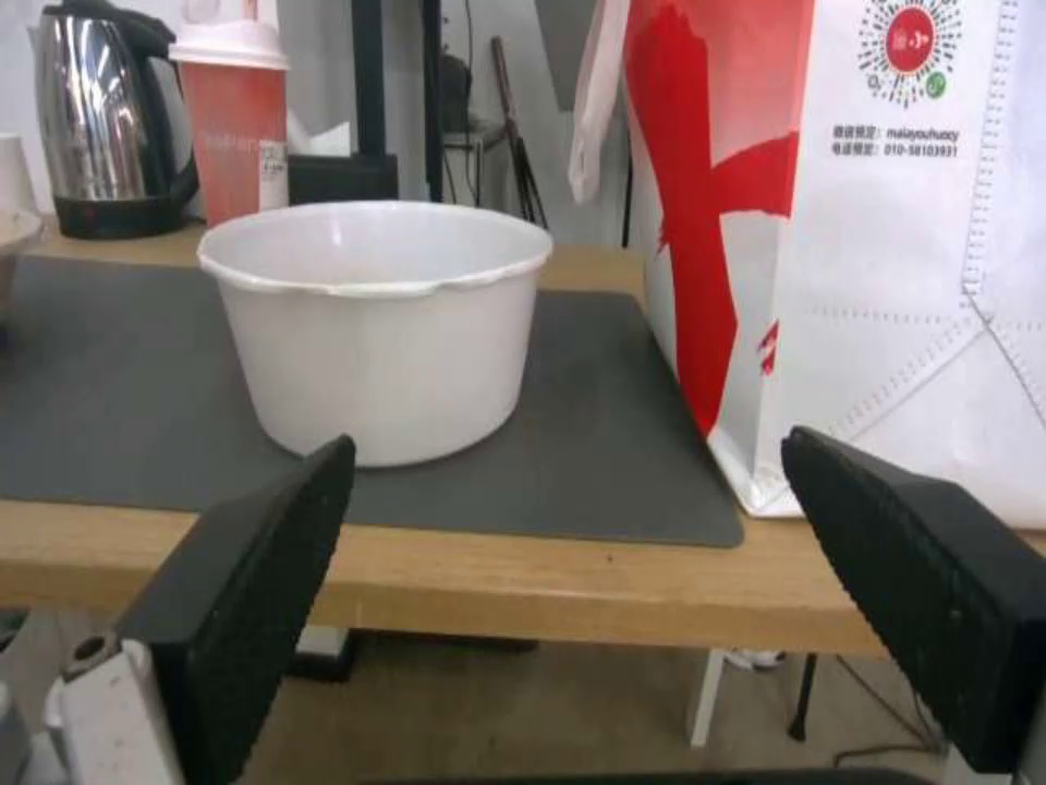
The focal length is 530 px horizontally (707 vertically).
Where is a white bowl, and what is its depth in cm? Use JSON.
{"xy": [379, 314], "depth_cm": 28.1}
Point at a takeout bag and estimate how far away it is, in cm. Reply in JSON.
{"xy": [840, 154], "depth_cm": 26.4}
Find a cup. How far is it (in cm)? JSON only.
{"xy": [230, 61], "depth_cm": 40.5}
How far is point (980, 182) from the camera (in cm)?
25.9
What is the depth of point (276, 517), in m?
0.088
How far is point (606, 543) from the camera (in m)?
0.288
